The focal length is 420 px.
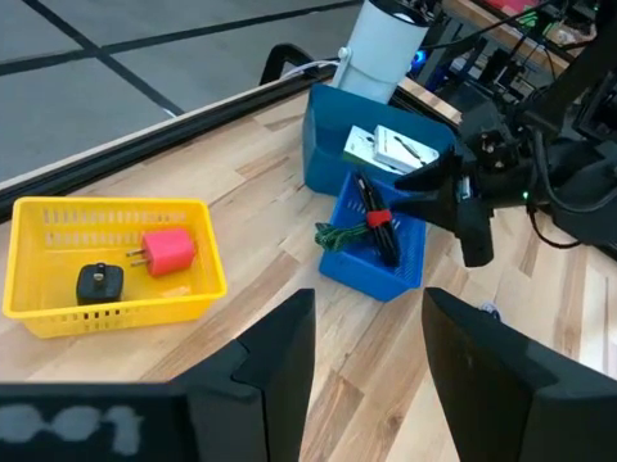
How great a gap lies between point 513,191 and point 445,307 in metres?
0.343

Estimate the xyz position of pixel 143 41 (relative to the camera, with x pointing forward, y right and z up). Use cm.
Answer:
(227.7, -87.6, 101.1)

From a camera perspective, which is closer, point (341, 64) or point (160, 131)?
point (160, 131)

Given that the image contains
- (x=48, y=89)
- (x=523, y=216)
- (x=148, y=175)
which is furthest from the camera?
(x=48, y=89)

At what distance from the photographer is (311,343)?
93 mm

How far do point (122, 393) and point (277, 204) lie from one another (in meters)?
0.500

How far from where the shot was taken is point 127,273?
40.1 centimetres

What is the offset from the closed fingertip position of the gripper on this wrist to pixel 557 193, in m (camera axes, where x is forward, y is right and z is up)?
(0.227, 0.192, 0.052)

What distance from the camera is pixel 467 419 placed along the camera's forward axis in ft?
0.254

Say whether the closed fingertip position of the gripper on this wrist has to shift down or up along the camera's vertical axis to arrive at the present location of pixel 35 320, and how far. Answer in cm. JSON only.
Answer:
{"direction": "down", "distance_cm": 4.3}

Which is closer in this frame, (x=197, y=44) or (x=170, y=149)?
(x=170, y=149)

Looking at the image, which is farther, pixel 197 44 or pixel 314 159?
pixel 197 44

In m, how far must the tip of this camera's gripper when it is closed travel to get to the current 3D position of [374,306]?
0.376

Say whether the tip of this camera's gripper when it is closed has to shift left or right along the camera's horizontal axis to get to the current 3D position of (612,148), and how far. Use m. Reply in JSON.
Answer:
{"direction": "right", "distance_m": 0.227}

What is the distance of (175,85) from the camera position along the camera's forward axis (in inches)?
82.76

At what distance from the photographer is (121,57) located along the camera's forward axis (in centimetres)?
211.4

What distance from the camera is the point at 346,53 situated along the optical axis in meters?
0.653

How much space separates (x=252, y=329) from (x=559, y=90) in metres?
0.367

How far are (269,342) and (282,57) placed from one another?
0.775 meters

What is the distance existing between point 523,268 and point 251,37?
2.605 m

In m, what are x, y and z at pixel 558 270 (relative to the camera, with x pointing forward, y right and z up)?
(0.652, 0.410, -0.064)

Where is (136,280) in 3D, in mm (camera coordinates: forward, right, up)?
(399, -160, -46)

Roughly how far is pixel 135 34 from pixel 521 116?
2.432 metres

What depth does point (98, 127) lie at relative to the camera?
5.656ft

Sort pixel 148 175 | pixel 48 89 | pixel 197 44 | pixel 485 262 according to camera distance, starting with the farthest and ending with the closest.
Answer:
pixel 197 44 → pixel 48 89 → pixel 148 175 → pixel 485 262

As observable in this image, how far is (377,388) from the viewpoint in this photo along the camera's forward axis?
1.326 feet

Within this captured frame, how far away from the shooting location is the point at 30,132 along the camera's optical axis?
1.591 metres
